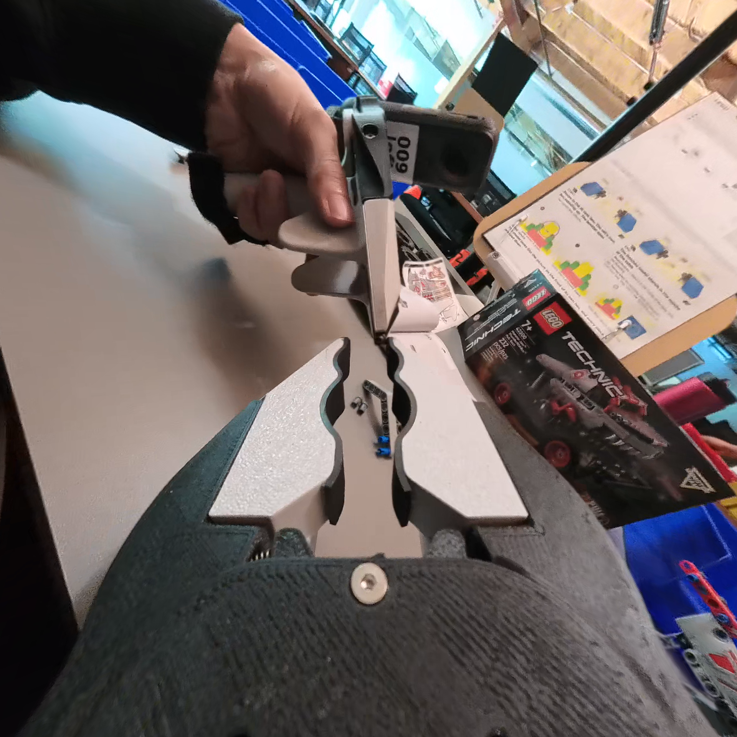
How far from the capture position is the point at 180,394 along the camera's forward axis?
0.501 feet

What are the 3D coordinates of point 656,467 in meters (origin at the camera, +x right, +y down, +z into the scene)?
(0.309, 0.106, 0.331)

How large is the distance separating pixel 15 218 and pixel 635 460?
0.532m

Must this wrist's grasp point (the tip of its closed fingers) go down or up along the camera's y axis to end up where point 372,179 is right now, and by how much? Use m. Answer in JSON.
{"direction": "up", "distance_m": 0.079}

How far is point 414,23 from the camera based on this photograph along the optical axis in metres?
4.969

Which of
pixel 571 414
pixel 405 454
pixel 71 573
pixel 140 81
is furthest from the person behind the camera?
pixel 571 414

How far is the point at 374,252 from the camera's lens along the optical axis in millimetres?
145

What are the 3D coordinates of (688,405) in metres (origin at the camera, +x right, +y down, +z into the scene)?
(0.508, 0.059, 0.491)

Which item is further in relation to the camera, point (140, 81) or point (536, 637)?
point (140, 81)

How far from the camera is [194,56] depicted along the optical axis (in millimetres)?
166

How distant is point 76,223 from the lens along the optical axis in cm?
16.9

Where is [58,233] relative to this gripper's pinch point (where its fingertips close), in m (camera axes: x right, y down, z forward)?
(-0.160, -0.055, 0.007)

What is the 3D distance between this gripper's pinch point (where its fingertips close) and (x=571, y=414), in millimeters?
333

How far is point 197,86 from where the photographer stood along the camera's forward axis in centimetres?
17.3

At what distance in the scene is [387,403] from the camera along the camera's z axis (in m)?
0.230

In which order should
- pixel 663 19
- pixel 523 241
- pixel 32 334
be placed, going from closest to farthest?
pixel 32 334
pixel 523 241
pixel 663 19

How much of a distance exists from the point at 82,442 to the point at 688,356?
294.9cm

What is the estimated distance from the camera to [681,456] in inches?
12.57

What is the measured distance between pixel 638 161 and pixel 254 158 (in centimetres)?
61.5

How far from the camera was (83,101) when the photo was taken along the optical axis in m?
0.177

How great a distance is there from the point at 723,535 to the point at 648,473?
1.111ft

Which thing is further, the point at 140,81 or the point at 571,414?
the point at 571,414

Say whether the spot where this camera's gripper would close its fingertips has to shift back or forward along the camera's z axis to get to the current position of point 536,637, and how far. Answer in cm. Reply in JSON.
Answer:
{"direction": "back", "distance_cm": 10.9}

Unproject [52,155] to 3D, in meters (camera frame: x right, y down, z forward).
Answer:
(-0.189, -0.127, 0.185)

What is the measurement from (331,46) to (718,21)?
157.56 inches

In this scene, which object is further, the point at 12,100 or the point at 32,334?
the point at 12,100

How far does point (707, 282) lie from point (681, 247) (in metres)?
0.062
